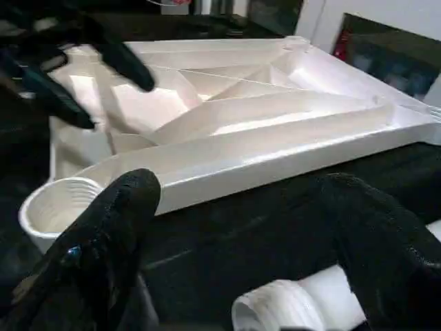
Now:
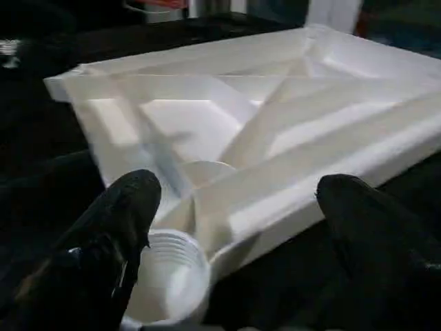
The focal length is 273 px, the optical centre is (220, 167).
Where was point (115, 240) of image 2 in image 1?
on the gripper
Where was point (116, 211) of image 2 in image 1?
on the gripper
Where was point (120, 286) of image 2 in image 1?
on the gripper
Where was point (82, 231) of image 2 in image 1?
on the gripper
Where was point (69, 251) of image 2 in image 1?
on the gripper
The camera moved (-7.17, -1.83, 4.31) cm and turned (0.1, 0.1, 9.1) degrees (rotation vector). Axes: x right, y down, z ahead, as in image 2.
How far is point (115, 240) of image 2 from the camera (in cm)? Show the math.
Match in image 1: it moves with the camera, so can't triangulate
Depth ~ 7.0 cm
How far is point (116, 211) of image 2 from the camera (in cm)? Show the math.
Match in image 1: it moves with the camera, so can't triangulate
Depth ~ 7.4 cm
